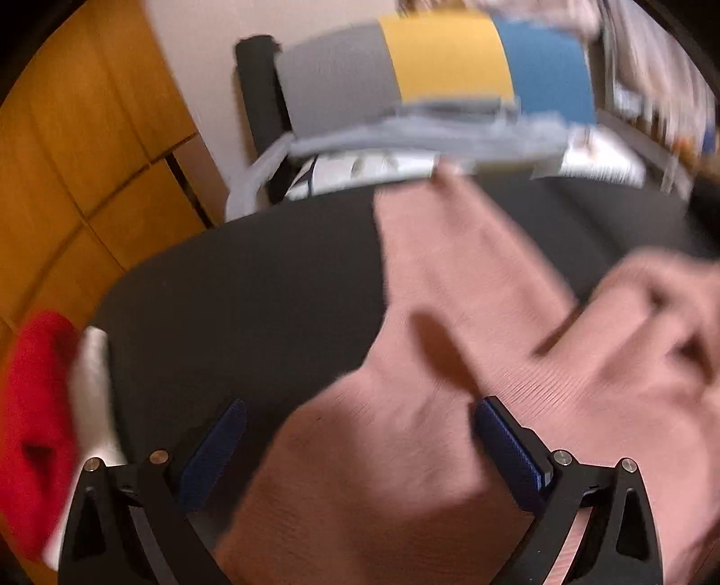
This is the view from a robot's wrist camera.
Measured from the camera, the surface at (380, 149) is 61 centimeters away.
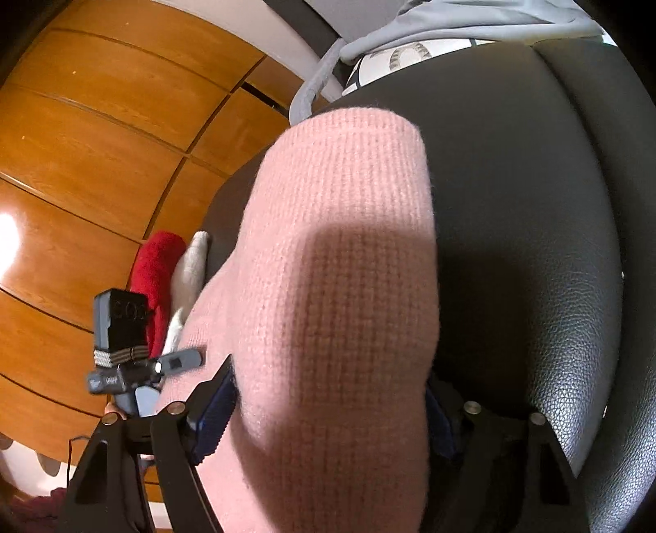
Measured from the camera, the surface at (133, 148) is 65 centimeters away.
